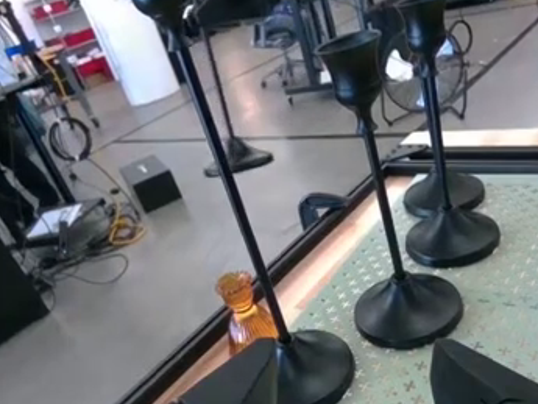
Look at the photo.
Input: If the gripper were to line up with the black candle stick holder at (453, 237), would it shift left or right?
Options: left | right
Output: right
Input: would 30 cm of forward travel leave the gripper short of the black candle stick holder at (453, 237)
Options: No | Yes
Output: No
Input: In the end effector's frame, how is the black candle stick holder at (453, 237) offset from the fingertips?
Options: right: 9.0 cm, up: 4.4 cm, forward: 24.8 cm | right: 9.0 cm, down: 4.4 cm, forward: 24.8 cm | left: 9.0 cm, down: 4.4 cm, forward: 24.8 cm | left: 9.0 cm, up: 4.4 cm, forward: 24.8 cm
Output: right: 9.0 cm, down: 4.4 cm, forward: 24.8 cm
